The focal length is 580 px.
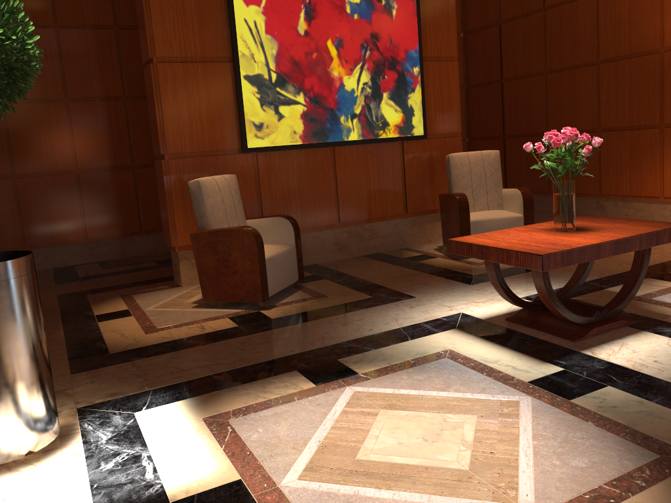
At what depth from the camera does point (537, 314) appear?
3462 mm

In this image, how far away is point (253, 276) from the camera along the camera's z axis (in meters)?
4.19

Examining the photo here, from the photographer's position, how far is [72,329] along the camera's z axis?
13.3 ft

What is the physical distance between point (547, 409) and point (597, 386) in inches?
13.3

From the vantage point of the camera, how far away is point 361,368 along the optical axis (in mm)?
2946

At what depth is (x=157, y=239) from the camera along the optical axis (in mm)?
7132

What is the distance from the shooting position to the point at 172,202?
16.4ft

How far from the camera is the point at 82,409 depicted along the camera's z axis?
2.71 meters

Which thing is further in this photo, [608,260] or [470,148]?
[470,148]

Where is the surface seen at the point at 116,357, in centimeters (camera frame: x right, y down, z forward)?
(-128, 76, 340)

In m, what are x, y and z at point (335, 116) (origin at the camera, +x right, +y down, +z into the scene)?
(0.00, -1.07, 5.54)

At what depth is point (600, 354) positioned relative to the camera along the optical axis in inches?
113

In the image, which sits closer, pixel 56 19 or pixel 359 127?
pixel 359 127

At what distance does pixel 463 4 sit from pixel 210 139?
551cm

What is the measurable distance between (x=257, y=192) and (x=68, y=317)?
6.24 ft

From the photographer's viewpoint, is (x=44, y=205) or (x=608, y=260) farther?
(x=44, y=205)

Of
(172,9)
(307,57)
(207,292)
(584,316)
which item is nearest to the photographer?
(584,316)

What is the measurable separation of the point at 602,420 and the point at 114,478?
1.84 metres

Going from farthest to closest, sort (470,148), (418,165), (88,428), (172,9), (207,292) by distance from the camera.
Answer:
1. (470,148)
2. (418,165)
3. (172,9)
4. (207,292)
5. (88,428)

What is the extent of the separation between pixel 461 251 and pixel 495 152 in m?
2.82

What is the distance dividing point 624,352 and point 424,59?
3985mm

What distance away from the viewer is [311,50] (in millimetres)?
5371

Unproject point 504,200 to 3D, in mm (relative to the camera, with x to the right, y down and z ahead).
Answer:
(1684, -274, 5773)
